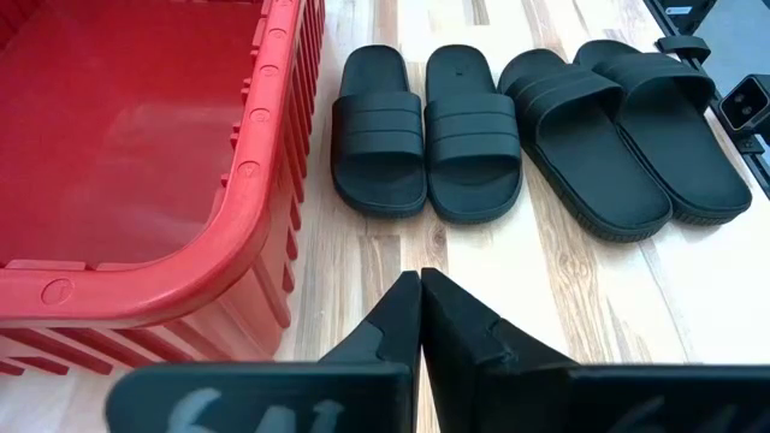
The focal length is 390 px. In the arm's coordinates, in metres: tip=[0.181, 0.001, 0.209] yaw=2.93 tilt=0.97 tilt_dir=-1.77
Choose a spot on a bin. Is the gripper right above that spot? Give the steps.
Bin: pixel (148, 241)
Spot straight below the gripper: (408, 416)
Error right in the image: about -0.239 m
Error up in the image: about 0.146 m
Image right, in the arm's axes = (cos(yaw), sin(yaw)) = (cos(2.93), sin(2.93)) = (-0.978, 0.210)
Image up, in the arm's axes = (-sin(yaw), cos(yaw)) = (-0.210, -0.978)
Move = error right * image right + error up * image up = -0.239 * (-0.978, 0.210) + 0.146 * (-0.210, -0.978) = (0.203, -0.193) m
Goal = tip + move = (0.181, 0.001) + (0.203, -0.193) = (0.384, -0.192) m
Length of the move = sqrt(0.203^2 + (-0.193)^2) = 0.280 m
Lined up (within 0.02 m)? 0.280 >= 0.02, so no
